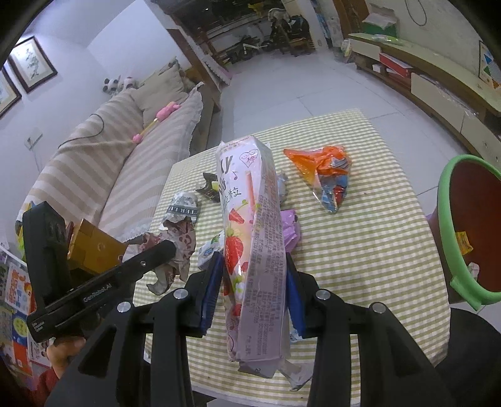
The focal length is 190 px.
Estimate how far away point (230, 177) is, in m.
0.134
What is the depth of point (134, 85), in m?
1.403
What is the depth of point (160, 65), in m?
1.381
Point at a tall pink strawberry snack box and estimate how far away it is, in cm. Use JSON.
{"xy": [254, 250], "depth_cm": 10.1}
